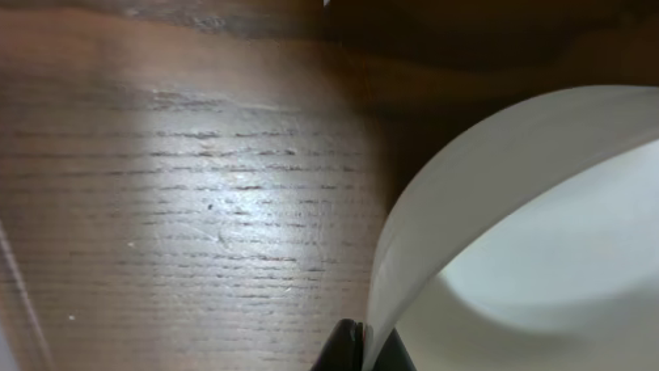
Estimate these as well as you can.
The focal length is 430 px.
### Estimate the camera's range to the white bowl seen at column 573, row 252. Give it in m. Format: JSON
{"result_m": 0.12}

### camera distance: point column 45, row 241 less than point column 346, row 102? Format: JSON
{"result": false}

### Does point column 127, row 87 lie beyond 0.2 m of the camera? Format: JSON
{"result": false}

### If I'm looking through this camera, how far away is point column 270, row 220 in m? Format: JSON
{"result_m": 0.12}

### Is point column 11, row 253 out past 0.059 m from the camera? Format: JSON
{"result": true}

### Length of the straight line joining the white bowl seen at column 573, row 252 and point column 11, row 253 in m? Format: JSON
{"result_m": 0.16}

